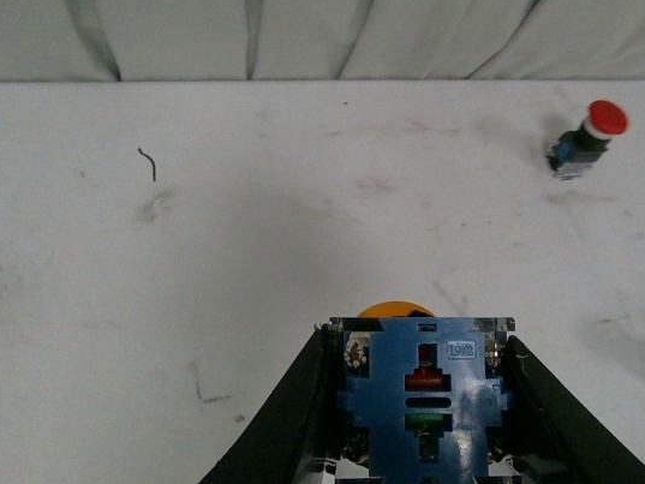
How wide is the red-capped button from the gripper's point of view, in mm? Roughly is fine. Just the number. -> 36
